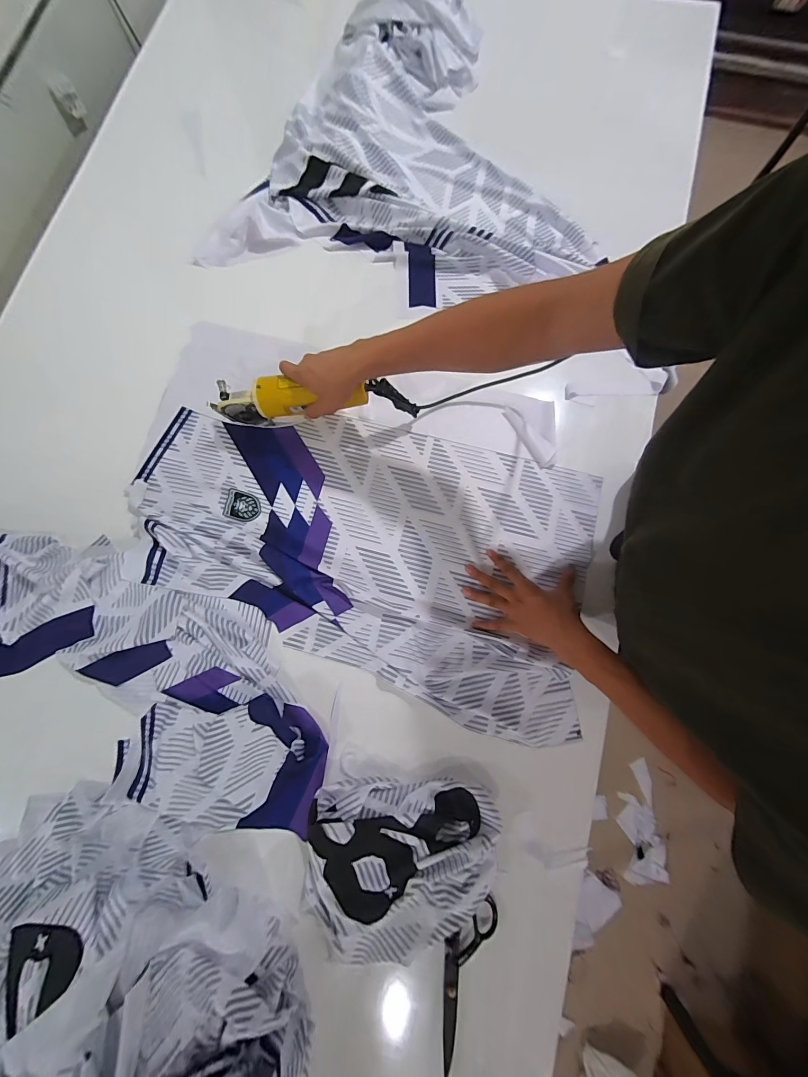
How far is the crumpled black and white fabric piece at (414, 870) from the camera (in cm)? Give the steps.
Edges: (307, 869), (494, 869)
Physical span ≈ 25.3 cm
Span in pixels = 494 − 307 = 187 px
Focal length ≈ 360 px
Distance from the camera = focal length × physical span / span in pixels = 360 × 25.3 / 187 = 48.7 cm
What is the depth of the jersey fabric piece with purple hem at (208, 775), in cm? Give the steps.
Edges: (117, 752), (324, 769)
Physical span ≈ 30.0 cm
Span in pixels = √((324 − 117)² + (769 − 752)²) = 208 px
Distance from the camera = focal length × physical span / span in pixels = 360 × 30.0 / 208 = 51.9 cm
